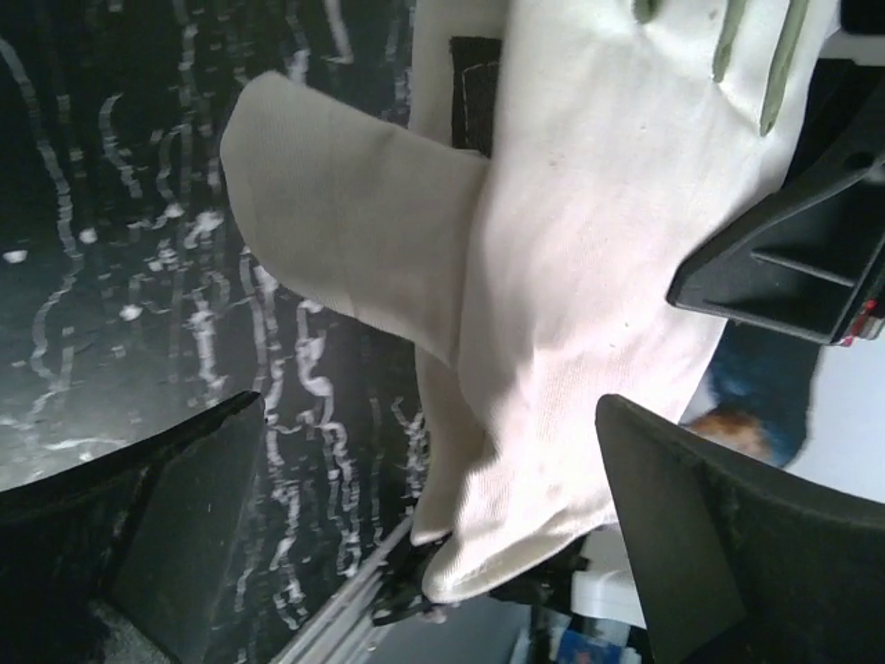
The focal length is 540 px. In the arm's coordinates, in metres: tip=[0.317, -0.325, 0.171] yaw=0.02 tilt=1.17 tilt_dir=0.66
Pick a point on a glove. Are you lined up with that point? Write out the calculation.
Glove: at (593, 251)
Where the gripper would land, going straight down: (93, 331)
Gap right in the image ≈ 0.035 m
Gap up in the image ≈ 0.040 m
Image right, in the arm's axes = (cos(yaw), sin(yaw)) = (cos(0.02), sin(0.02)) = (1.000, 0.020)
Image up, in the arm's axes = (-sin(yaw), cos(yaw)) = (-0.020, 1.000)
Move = gap right × image right + gap up × image up = 0.035 × (1.000, 0.020) + 0.040 × (-0.020, 1.000) = (0.034, 0.041) m
Goal = tip + move = (0.317, -0.325) + (0.034, 0.041) = (0.351, -0.284) m
Length of the move = √(0.034² + 0.041²) = 0.053 m
Lined up (within 0.02 m)? 0.053 ≥ 0.02, so no
